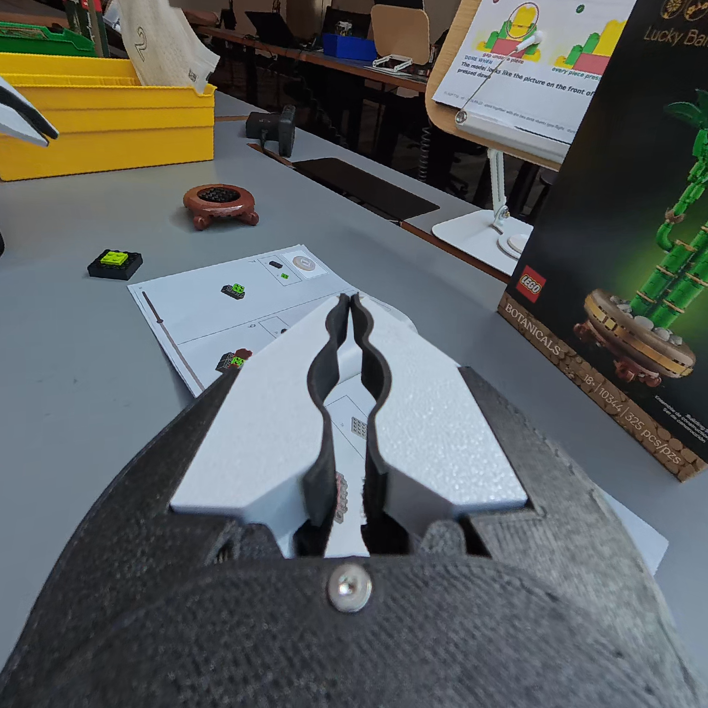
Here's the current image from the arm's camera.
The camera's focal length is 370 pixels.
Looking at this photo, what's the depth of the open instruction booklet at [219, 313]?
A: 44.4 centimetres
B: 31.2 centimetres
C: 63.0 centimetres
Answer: B
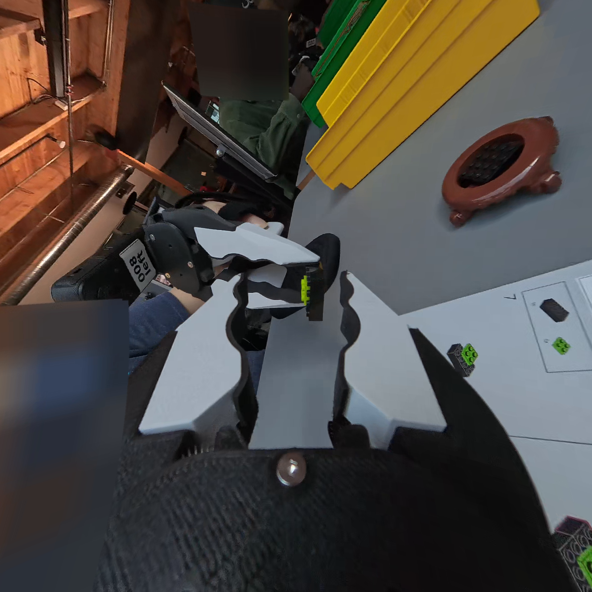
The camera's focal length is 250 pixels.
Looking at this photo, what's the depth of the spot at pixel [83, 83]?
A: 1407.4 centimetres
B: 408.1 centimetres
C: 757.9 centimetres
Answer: B
